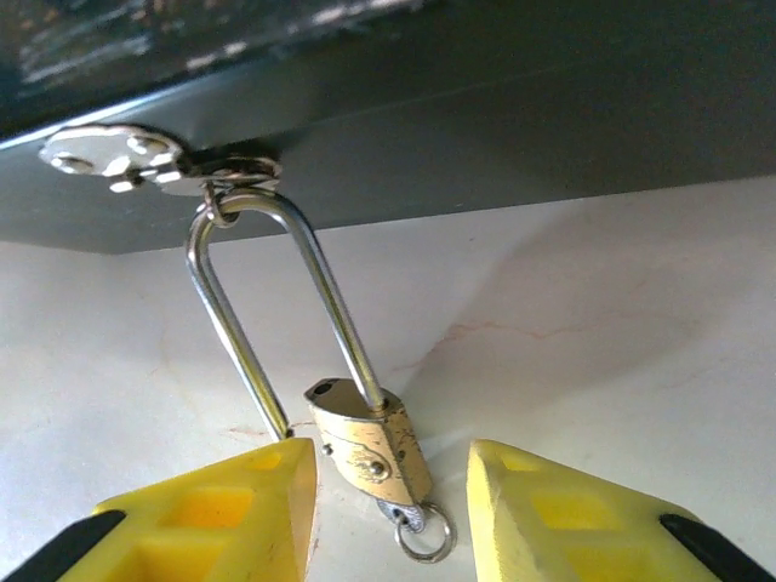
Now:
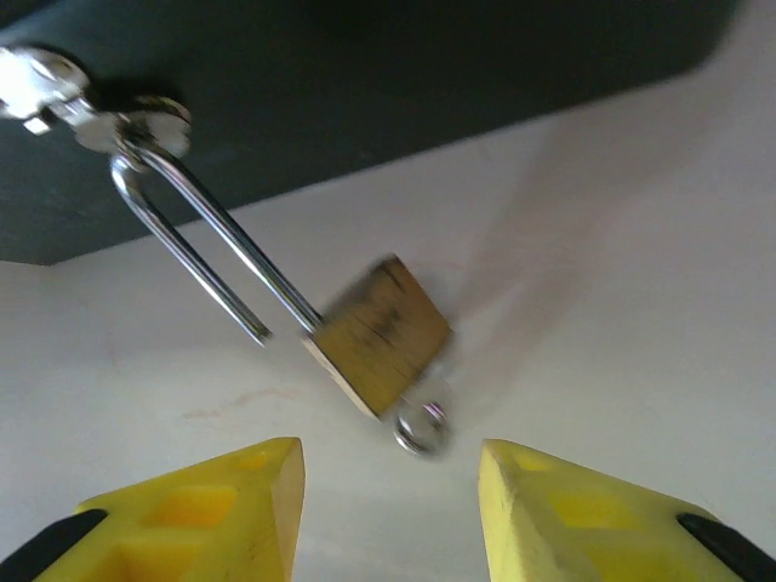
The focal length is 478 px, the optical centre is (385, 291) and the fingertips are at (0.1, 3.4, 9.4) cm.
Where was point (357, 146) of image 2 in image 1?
[451, 197]
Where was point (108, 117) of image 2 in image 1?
[199, 178]
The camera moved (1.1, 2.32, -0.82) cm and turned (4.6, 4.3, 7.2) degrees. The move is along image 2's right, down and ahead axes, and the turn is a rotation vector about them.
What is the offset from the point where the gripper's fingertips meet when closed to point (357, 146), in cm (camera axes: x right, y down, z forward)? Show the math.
Same point in image 1: (451, 197)
Lens distortion: small
Corrected for the turn = (451, 197) rotated by (-4.6, -4.3, -7.2) degrees = (405, 232)
Parallax in y = 232 - 146 = 86 px
Pixels from centre = 232 - 291 = -59 px
Depth = (focal length × move down - pixels from centre × move ahead) / parallax = (478 × 2.32 - (-59) × (-0.82)) / 86 = (1108.96 - 48.38) / 86 = 1060.58 / 86 = 12.3 cm
Right of the camera = (x - centre x) × depth / focal length = (357 - 385) × 12.3 / 478 = -0.7 cm
Down from the camera = (y - centre y) × depth / focal length = (146 - 291) × 12.3 / 478 = -3.7 cm
Offset = (right, down, depth) - fingertips = (-0.7, -3.7, 12.3) - (0.1, 3.4, 9.4) = (-0.8, -7.1, 2.9) cm
Is that point where the fingertips would close? no
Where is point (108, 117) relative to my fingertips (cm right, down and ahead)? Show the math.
Same point in image 1: (199, 178)
Lens distortion: small
Corrected for the turn = (199, 178) rotated by (-4.6, -4.3, -7.2) degrees = (149, 241)
Parallax in y = 241 - 117 = 124 px
Pixels from centre = 241 - 291 = -50 px
Depth = (focal length × move down - pixels from centre × move ahead) / parallax = (478 × 2.32 - (-50) × (-0.82)) / 124 = (1108.96 - 41) / 124 = 1067.96 / 124 = 8.6 cm
Right of the camera = (x - centre x) × depth / focal length = (108 - 385) × 8.6 / 478 = -5.0 cm
Down from the camera = (y - centre y) × depth / focal length = (117 - 291) × 8.6 / 478 = -3.1 cm
Offset = (right, down, depth) - fingertips = (-5.0, -3.1, 8.6) - (0.1, 3.4, 9.4) = (-5.1, -6.5, -0.8) cm
Is that point where the fingertips would close? no
